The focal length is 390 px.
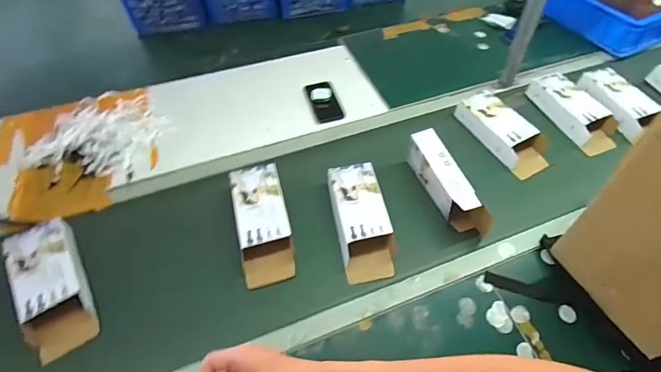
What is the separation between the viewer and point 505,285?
2.459ft

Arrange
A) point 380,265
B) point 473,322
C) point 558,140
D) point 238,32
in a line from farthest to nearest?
point 238,32 → point 558,140 → point 380,265 → point 473,322

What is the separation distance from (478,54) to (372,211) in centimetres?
74.2

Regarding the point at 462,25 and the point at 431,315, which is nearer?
the point at 431,315

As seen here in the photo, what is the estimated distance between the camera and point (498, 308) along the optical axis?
2.369 ft

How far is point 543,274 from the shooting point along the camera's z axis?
75.4 centimetres

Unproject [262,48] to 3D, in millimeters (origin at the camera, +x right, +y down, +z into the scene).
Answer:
(-380, -787, 2228)

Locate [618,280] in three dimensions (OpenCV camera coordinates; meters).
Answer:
(0.451, 0.148, 0.589)

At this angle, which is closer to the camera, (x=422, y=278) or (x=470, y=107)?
(x=422, y=278)

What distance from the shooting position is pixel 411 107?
101.0 cm

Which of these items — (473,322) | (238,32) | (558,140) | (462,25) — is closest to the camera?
(473,322)

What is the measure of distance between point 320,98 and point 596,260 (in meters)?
0.721

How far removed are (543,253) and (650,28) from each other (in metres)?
0.861

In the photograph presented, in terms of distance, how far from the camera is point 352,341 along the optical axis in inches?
28.09

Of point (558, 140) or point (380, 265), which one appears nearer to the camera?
point (380, 265)

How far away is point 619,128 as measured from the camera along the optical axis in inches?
36.43

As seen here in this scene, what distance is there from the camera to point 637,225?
0.529 meters

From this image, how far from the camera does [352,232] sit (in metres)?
0.772

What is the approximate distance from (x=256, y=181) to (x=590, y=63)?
3.277 feet

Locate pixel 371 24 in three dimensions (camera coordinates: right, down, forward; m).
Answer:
(0.273, -1.061, 2.514)

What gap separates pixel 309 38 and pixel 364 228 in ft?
6.054

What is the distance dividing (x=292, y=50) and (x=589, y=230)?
1911 millimetres

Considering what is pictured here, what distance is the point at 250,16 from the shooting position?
7.788 feet
